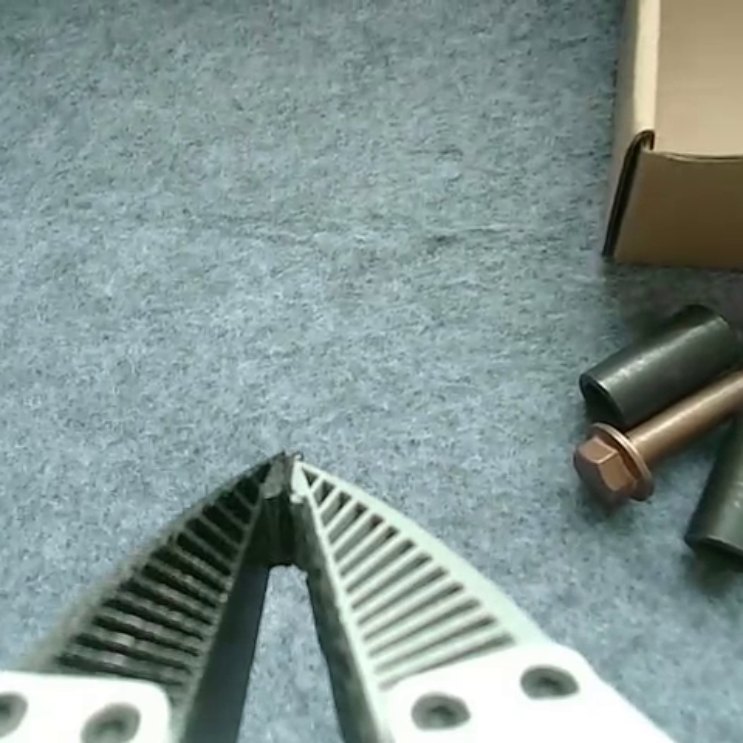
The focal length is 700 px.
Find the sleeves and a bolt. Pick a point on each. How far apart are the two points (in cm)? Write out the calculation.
Sleeves: at (658, 364), depth ~ 16.8 cm
Bolt: at (683, 427), depth ~ 16.6 cm
Difference in the image plane ~ 1.6 cm
Depth difference = 16.8 - 16.6 = 0.2 cm
Straight-line distance = sqrt(difference in the image plane**2 + depth difference**2) = sqrt(1.6**2 + 0.2**2) = 1.6 cm
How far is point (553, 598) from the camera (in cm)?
16.7
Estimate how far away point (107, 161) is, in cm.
26.4
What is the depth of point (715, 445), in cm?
17.3
